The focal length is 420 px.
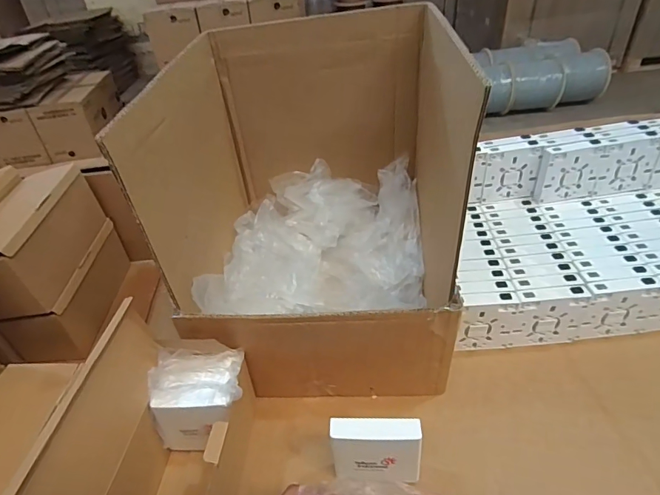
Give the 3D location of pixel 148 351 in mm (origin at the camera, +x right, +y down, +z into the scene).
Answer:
(-195, 111, 436)

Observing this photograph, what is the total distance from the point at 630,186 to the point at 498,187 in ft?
0.683

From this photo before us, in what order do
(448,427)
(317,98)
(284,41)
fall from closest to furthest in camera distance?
(448,427), (284,41), (317,98)

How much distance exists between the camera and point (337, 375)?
50.2 cm

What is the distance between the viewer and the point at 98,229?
658mm

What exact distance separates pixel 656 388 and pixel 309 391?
16.33 inches

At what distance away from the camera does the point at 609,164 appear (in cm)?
67.5

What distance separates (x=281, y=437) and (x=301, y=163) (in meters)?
0.401

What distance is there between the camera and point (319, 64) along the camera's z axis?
0.579m

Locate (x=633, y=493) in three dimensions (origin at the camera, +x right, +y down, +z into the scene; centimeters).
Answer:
(29.8, 24.3, 43.2)

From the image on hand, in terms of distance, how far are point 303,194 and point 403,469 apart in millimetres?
396

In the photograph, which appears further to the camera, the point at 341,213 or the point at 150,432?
the point at 341,213

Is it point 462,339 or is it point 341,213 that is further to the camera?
point 341,213

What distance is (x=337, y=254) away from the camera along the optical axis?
2.151 feet

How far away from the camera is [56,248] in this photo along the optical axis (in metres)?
0.558

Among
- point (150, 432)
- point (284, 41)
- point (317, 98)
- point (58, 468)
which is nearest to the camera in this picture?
point (58, 468)

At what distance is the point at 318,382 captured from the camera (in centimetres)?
51.1

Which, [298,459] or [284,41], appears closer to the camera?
[298,459]

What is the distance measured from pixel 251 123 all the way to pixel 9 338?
0.458 metres

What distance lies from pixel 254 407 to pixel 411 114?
0.455m

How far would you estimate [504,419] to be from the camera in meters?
0.506

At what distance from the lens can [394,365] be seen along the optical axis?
0.483m

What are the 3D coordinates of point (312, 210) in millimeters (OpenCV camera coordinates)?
(-29, -57, 650)
